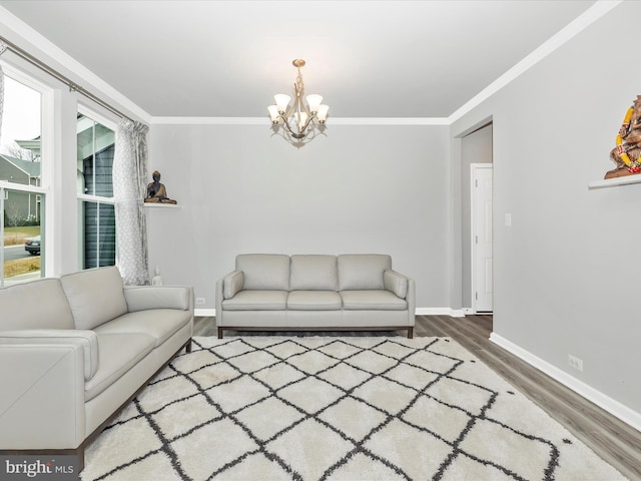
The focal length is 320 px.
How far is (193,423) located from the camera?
2.03m

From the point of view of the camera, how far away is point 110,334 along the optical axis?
93.3 inches

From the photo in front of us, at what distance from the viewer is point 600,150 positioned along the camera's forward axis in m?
2.31

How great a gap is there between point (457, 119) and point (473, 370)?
3272 mm

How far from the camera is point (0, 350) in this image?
1.61m

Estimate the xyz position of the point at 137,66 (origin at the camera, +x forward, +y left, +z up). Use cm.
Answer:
(312, 179, 170)

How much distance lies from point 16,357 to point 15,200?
162cm

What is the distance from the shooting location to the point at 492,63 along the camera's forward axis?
3076 mm

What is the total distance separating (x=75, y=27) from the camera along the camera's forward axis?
98.8 inches

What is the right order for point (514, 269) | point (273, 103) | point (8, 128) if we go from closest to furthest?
point (8, 128), point (514, 269), point (273, 103)

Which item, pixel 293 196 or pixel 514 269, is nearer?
pixel 514 269

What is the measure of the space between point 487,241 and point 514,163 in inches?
65.6

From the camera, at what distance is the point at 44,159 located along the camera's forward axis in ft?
9.35

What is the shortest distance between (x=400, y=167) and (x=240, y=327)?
3.10 meters

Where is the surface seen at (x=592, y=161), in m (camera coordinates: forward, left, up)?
(2.38, -2.03, 0.59)

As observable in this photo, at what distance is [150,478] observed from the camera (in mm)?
1574

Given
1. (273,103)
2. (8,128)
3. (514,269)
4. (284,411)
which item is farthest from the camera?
(273,103)

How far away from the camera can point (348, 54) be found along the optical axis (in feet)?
9.41

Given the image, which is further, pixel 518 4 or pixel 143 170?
pixel 143 170

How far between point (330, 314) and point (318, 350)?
1.58ft

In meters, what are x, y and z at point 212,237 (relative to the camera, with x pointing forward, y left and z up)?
(4.63, 1.57, 0.04)

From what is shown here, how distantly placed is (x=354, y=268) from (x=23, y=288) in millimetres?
3223

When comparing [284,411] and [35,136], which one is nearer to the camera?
[284,411]
